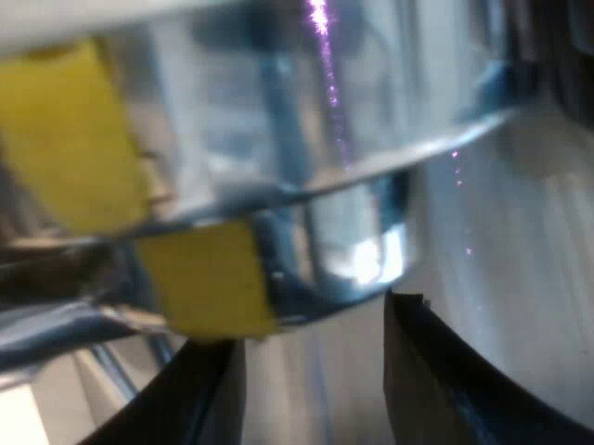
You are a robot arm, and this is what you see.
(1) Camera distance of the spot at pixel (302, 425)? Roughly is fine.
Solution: 19 cm or so.
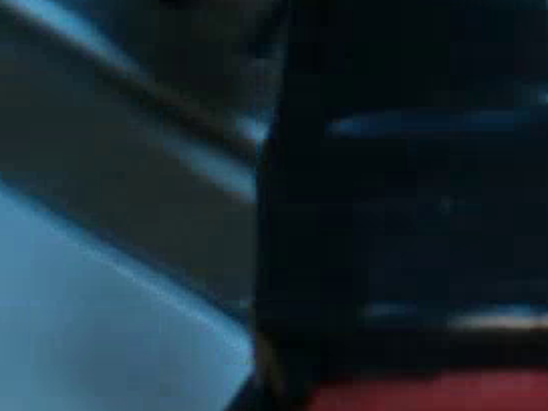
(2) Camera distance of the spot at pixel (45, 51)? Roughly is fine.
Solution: 20 cm or so.
